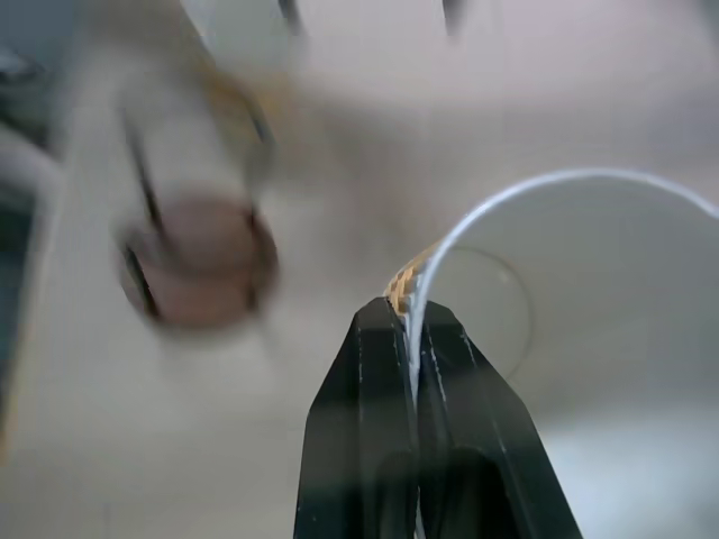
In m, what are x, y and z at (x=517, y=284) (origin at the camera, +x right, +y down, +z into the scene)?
(0.050, 0.005, 0.137)

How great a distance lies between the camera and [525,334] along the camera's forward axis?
0.142 m

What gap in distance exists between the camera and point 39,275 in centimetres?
27.9

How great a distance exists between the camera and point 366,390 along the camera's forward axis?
0.063m

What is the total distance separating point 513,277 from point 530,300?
0.40 inches

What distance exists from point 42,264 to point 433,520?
30.7cm

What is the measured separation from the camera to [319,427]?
0.061 meters

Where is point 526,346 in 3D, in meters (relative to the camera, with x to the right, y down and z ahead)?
(0.055, 0.024, 0.142)

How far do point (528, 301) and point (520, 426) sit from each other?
85 mm

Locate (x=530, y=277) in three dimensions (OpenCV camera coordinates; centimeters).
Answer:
(5.3, 0.2, 13.2)

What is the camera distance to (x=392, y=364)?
0.067m

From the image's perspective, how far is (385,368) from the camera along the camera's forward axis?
6.6 centimetres

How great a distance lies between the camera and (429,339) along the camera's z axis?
70 millimetres

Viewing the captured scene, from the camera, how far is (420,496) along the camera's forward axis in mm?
64

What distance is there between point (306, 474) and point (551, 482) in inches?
1.23

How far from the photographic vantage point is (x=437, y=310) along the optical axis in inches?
3.01
